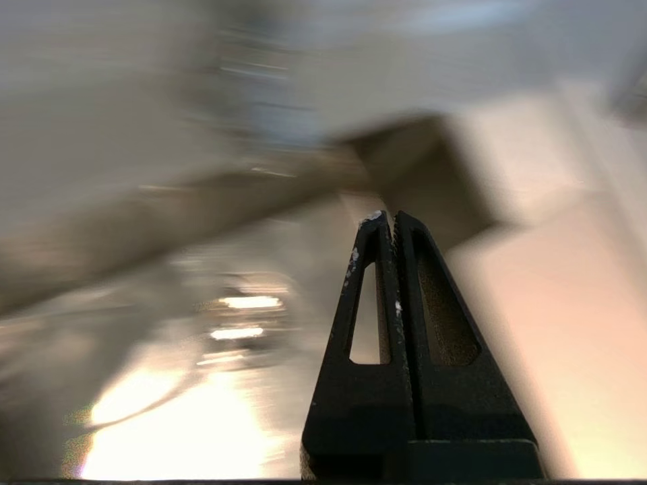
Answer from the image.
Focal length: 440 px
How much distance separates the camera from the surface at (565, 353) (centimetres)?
Around 47.6 centimetres.
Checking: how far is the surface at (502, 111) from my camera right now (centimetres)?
Looks like 59.8 centimetres.
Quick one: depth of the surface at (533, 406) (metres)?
0.436 metres or so.
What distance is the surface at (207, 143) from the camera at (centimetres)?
It's 39.9 centimetres away.
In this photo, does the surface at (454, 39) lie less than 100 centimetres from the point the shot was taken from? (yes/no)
Yes
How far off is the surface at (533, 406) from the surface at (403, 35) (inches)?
It comes to 18.6 inches.
